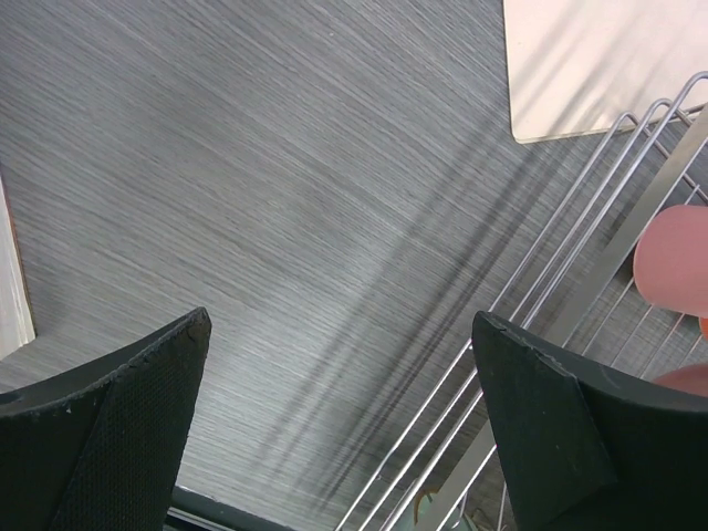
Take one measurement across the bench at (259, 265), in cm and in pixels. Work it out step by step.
Actual size ≈ 31.2 cm
Edge pixels: (24, 265), (514, 265)
Size in the image = 514 - 24 = 490 px
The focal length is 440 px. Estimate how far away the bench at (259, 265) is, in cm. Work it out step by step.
Depth = focal length × actual size / size in the image = 440 × 31.2 / 490 = 28.0 cm
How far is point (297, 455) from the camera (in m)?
0.301
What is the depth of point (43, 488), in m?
0.068
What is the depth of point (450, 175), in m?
0.294
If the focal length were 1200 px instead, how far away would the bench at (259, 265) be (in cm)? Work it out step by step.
Depth = focal length × actual size / size in the image = 1200 × 31.2 / 490 = 76.4 cm
